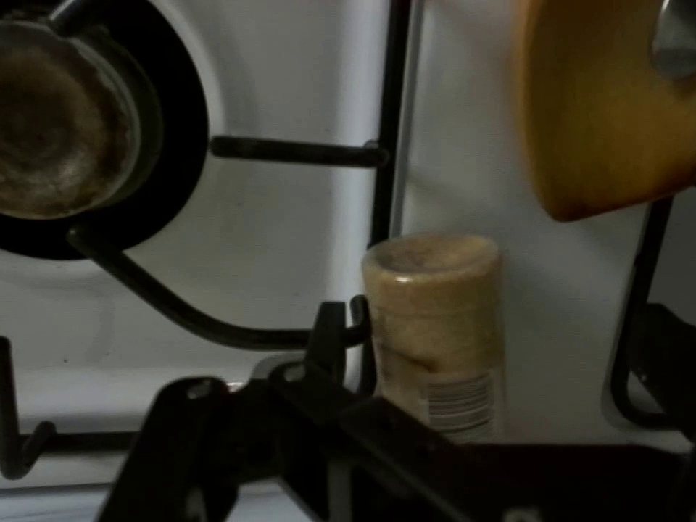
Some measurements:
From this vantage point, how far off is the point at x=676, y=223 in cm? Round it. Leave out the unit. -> 22
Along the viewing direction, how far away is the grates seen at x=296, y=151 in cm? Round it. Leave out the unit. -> 15
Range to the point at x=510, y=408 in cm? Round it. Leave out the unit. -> 22
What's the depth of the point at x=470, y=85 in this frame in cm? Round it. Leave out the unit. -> 17
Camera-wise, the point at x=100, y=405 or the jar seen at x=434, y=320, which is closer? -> jar seen at x=434, y=320
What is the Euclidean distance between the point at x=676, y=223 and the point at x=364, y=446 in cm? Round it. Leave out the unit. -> 20
